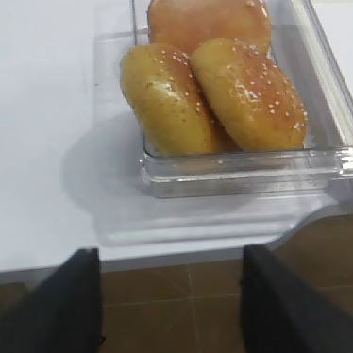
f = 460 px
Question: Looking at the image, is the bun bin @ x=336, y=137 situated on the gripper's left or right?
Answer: Right.

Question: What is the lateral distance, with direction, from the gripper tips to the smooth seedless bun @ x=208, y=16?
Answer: Right: 33 mm.

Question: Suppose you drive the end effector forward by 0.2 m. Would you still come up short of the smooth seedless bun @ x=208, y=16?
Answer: Yes.

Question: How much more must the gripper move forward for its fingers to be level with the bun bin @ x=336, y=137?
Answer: 191 mm.

